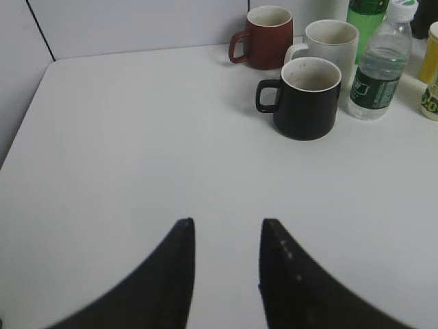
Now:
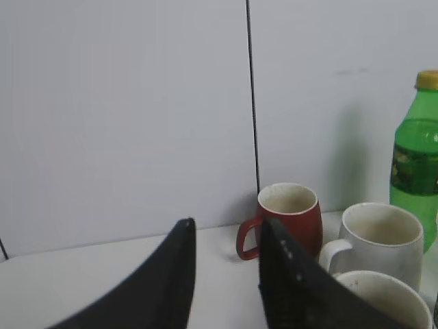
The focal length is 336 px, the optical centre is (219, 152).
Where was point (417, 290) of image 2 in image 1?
[348, 81]
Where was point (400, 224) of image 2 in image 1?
[347, 34]
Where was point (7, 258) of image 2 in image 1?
[54, 60]
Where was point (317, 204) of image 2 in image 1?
[291, 20]
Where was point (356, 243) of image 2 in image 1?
[311, 45]
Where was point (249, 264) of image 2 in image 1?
[237, 67]
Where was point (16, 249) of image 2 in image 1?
[60, 53]
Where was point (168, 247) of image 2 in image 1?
on the gripper
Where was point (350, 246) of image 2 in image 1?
[307, 47]
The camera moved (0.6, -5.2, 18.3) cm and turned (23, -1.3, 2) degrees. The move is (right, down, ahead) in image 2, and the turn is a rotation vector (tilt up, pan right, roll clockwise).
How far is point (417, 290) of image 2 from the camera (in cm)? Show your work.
Match in image 1: (348, 81)
Lens distortion: small
Corrected for the turn = (348, 81) rotated by (-23, 1.3, -2) degrees = (356, 213)
Disparity in y = 213 - 290 = -77 px
Pixels from centre = 213 - 152 = 61 px
Depth = (focal length × move down - pixels from centre × move ahead) / disparity = (336 × (-5.2) - 61 × 18.3) / (-77) = (-1747.2 - 1116.3) / (-77) = -2863.5 / (-77) = 37.2 cm
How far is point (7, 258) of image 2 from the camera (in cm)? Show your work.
Match in image 1: (54, 60)
Lens distortion: small
Corrected for the turn = (54, 60) rotated by (-23, 1.3, -2) degrees = (66, 203)
Disparity in x = 66 - 7 = 59 px
Pixels from centre = 66 - 219 = -153 px
Depth = (focal length × move right - pixels from centre × move ahead) / disparity = (336 × 0.6 - (-153) × 18.3) / 59 = (201.6 - (-2799.9)) / 59 = 3001.5 / 59 = 50.9 cm
